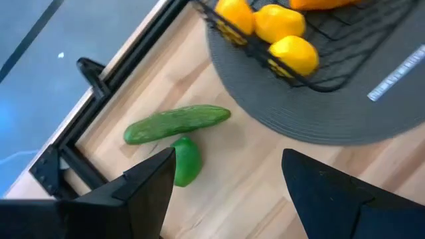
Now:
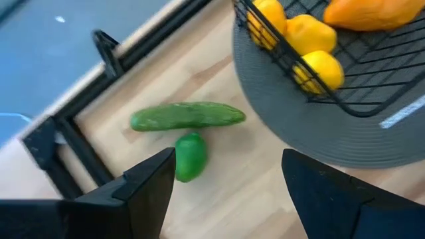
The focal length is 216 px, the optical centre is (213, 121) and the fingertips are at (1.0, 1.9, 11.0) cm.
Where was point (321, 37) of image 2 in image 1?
[288, 23]
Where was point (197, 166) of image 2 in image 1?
[192, 170]
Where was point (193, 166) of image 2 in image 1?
[188, 170]
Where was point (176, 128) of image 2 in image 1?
[167, 136]
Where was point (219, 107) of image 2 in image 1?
[202, 108]
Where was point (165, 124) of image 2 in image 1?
[155, 134]
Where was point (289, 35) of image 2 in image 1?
[258, 27]
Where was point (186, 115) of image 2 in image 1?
[174, 122]
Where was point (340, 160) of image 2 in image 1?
[335, 139]
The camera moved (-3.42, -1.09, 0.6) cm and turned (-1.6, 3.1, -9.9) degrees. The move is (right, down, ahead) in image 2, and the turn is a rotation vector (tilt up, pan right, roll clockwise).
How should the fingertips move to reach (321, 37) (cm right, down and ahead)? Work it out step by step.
In image 1: (288, 23)
Lens distortion: small
Without the rotation = (288, 23) rotated by (1.6, -3.1, 9.9) degrees = (292, 31)
Parallax in x = 292 - 321 = -29 px
Pixels from centre = 292 - 213 = 79 px
Depth = (focal length * move right - pixels from centre * move ahead) / parallax = (216 * (-3.42) - 79 * 0.6) / (-29) = (-738.72 - 47.4) / (-29) = -786.12 / (-29) = 27.1 cm
Right of the camera ≈ 13.6 cm
Down from the camera ≈ -10.7 cm
Offset = (right, down, depth) - fingertips = (13.6, -10.7, 27.1) - (1.0, 1.9, 11.0) = (12.6, -12.6, 16.1) cm
Between the fingers? no
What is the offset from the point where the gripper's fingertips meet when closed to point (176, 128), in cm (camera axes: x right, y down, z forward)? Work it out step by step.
In image 1: (167, 136)
Lens distortion: small
Without the rotation = (167, 136) rotated by (1.6, -3.1, 9.9) degrees = (153, 121)
Parallax in x = 153 - 176 = -23 px
Pixels from centre = 153 - 213 = -60 px
Depth = (focal length * move right - pixels from centre * move ahead) / parallax = (216 * (-3.42) - (-60) * 0.6) / (-23) = (-738.72 - (-36)) / (-23) = -702.72 / (-23) = 30.6 cm
Right of the camera = (x - centre x) * depth / focal length = (176 - 213) * 30.6 / 216 = -5.2 cm
Down from the camera = (y - centre y) * depth / focal length = (128 - 121) * 30.6 / 216 = 1.0 cm
Offset = (right, down, depth) - fingertips = (-5.2, 1.0, 30.6) - (1.0, 1.9, 11.0) = (-6.2, -0.9, 19.6) cm
Between the fingers? no
